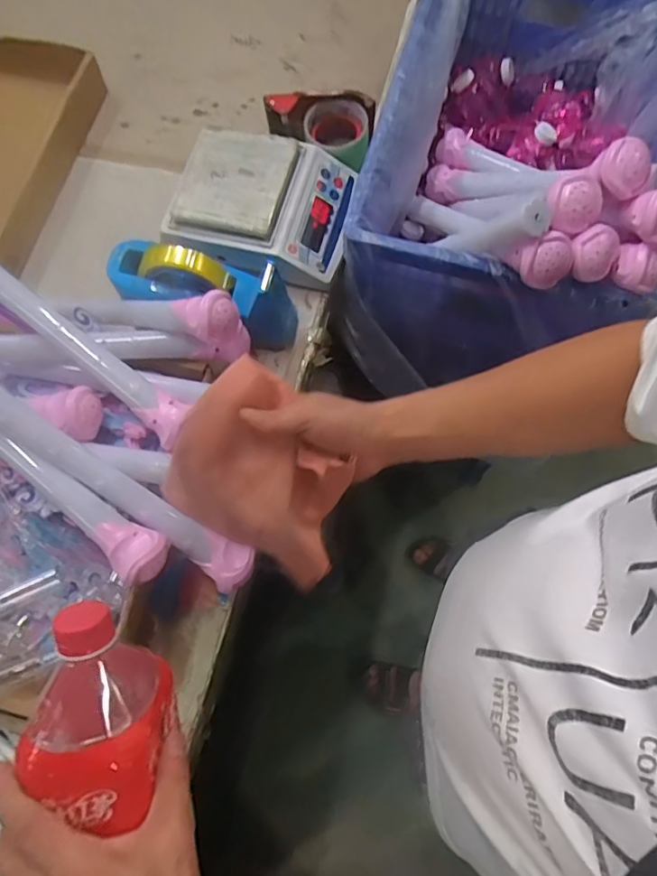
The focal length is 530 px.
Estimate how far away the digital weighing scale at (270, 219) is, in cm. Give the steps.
Opposite edges: (175, 189), (343, 242)
Real size ~ 22.5 cm
Apparent size = sqrt((343 - 175)**2 + (242 - 189)**2) = 176 px
Distance = focal length * real size / apparent size = 530 * 22.5 / 176 = 67.8 cm
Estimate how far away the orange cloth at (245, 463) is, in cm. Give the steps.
Opposite edges: (172, 456), (328, 558)
Real size ~ 15.1 cm
Apparent size = sqrt((328 - 172)**2 + (558 - 456)**2) = 186 px
Distance = focal length * real size / apparent size = 530 * 15.1 / 186 = 43.0 cm
